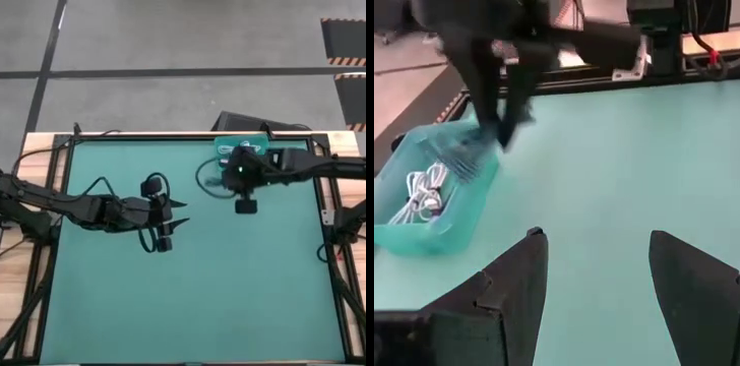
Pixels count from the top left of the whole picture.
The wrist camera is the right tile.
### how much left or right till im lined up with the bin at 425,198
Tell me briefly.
Estimate: 7.9 in left.

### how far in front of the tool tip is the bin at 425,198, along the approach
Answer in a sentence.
That'd be 11.8 in.

